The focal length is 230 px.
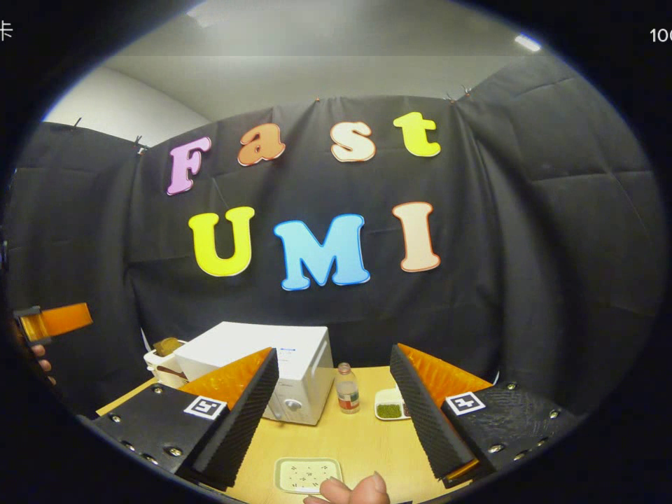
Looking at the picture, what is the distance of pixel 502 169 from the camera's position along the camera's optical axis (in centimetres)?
61.6

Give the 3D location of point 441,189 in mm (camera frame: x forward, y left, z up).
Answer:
(742, -395, 267)

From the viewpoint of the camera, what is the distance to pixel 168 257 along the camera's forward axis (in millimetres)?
784

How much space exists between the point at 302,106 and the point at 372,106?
309 millimetres

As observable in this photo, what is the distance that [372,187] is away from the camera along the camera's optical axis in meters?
0.76

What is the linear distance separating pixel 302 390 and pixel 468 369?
2.409 ft

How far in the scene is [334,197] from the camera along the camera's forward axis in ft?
2.50

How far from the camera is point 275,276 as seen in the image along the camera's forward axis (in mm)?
767

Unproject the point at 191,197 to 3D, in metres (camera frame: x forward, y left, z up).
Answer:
(0.782, 0.614, 0.270)

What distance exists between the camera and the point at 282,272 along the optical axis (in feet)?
2.51

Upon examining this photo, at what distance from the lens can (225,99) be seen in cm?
162.6

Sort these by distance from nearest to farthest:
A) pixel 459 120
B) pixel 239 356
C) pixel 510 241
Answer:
pixel 239 356 < pixel 510 241 < pixel 459 120

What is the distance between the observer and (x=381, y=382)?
0.61 m

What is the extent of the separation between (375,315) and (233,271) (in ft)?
1.81

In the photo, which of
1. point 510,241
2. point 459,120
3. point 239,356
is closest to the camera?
point 239,356

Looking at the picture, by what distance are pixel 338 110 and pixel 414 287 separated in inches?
34.34

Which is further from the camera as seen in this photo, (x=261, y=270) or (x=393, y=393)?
(x=261, y=270)

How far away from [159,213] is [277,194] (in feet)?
2.00

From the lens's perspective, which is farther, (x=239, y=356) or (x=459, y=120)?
(x=459, y=120)

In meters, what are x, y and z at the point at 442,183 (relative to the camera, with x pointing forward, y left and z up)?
(0.742, -0.405, 0.297)

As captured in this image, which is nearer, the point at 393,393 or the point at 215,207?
the point at 393,393

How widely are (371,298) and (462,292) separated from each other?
1.138 ft

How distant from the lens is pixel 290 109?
0.79 m
